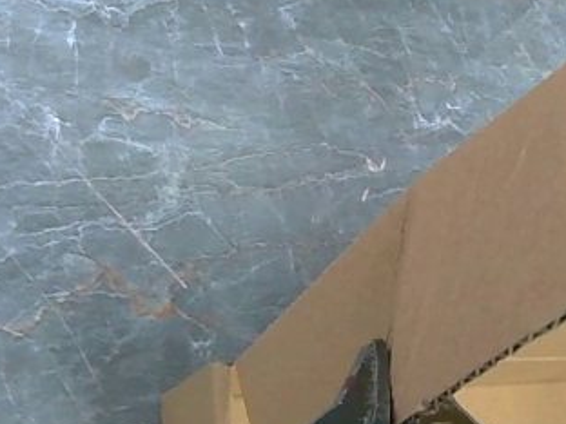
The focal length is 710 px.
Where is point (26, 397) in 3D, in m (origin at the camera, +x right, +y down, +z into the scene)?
(-0.085, 0.062, 0.249)

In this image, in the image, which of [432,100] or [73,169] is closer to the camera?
[73,169]

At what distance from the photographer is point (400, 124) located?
371 mm

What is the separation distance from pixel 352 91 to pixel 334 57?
0.77 inches

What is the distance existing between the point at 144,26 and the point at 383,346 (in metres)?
0.228

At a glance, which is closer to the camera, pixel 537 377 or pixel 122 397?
pixel 122 397

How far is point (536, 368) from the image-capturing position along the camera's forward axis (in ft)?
1.035

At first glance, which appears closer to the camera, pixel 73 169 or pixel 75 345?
pixel 75 345

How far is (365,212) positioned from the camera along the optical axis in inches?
13.37

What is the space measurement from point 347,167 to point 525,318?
0.257 meters

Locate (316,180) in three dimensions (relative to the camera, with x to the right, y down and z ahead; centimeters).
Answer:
(1.6, -1.4, 33.4)

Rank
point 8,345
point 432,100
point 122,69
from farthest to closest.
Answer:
1. point 432,100
2. point 122,69
3. point 8,345

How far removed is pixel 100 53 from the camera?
0.311 m

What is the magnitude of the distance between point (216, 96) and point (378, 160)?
8.4 centimetres

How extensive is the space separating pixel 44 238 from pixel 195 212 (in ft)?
0.191

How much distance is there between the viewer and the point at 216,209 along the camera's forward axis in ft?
1.007

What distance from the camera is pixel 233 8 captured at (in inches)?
13.81

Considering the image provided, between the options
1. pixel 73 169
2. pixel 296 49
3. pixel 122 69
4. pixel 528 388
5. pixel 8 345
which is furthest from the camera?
pixel 296 49

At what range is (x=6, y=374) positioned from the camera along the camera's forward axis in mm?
250

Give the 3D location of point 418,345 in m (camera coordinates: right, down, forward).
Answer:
(0.021, 0.021, 0.110)

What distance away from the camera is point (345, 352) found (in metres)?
0.162

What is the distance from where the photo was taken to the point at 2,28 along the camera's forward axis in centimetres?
29.7

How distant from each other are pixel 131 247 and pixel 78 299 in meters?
0.029
